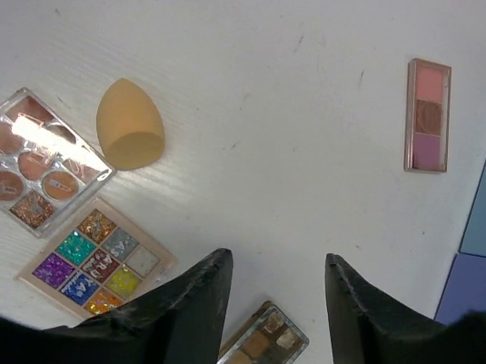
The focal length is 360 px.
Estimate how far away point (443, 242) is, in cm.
36.8
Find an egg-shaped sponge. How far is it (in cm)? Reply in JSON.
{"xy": [130, 125], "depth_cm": 21.3}
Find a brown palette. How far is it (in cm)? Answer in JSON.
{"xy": [51, 171], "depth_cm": 22.7}
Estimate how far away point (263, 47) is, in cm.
28.2
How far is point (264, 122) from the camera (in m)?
0.29
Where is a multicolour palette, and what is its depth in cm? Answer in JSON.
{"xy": [102, 262], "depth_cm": 24.1}
